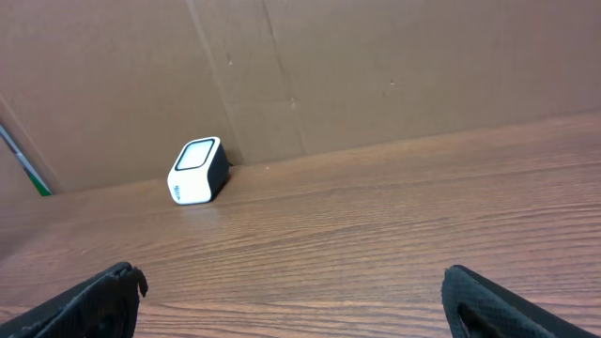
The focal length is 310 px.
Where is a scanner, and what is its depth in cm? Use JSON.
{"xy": [198, 171], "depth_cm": 57.0}
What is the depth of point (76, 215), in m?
0.696
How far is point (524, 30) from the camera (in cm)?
47.8
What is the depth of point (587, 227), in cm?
30.8
